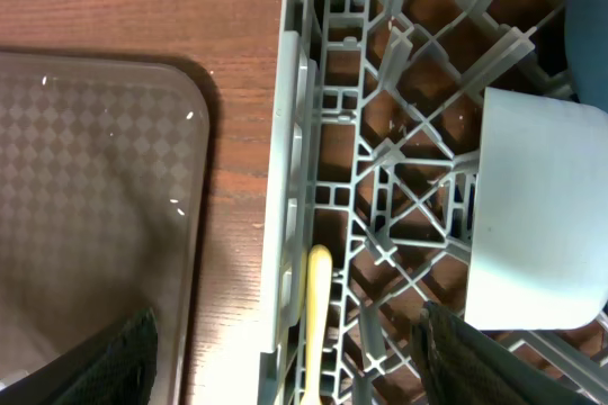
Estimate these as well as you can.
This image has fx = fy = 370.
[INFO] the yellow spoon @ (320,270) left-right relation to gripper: right
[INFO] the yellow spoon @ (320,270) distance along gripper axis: 0.13 m
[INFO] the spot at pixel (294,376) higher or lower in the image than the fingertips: lower
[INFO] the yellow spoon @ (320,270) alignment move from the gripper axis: 0.03 m right, then 0.07 m down
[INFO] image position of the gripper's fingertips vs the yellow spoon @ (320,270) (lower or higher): lower
